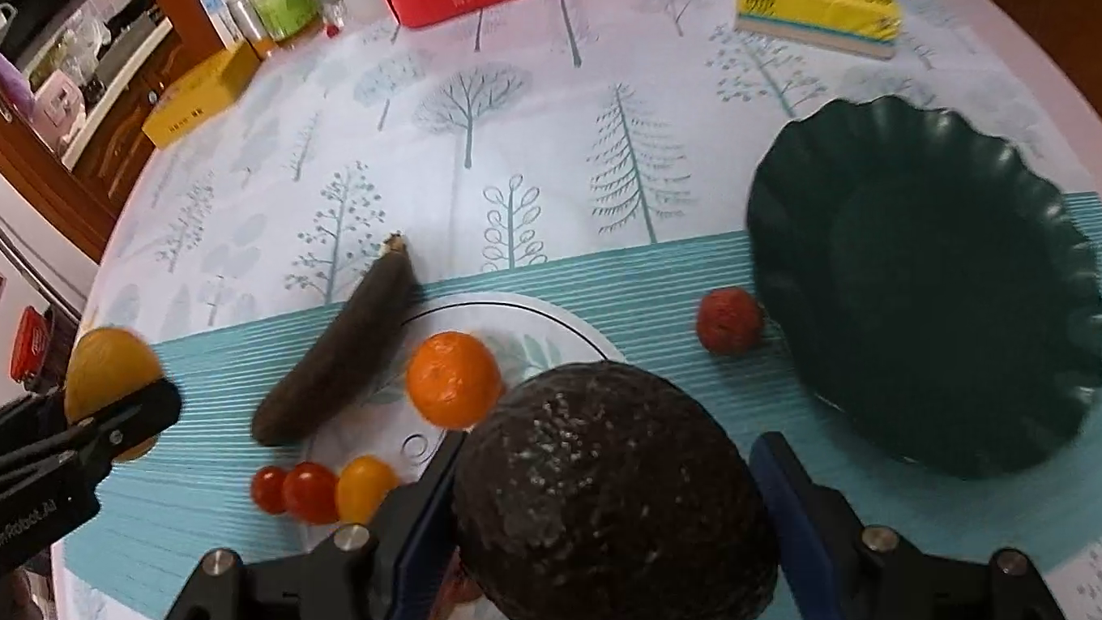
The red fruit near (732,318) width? 30 mm.
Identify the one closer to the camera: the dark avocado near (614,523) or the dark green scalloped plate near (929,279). The dark avocado.
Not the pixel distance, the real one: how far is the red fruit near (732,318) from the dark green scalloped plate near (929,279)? 125 mm.
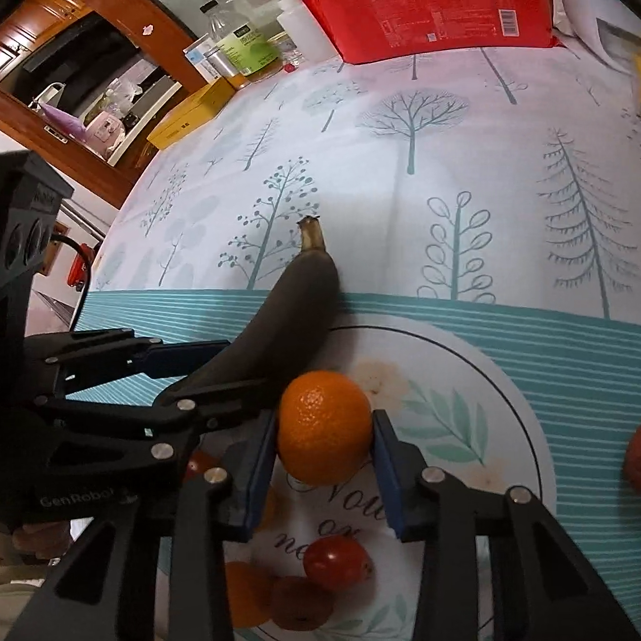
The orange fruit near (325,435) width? 33 mm.
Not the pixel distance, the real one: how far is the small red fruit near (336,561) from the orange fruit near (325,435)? 58 mm.
